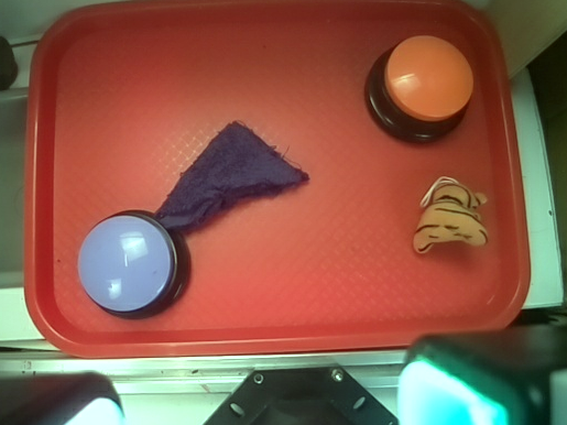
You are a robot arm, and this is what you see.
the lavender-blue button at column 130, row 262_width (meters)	0.073
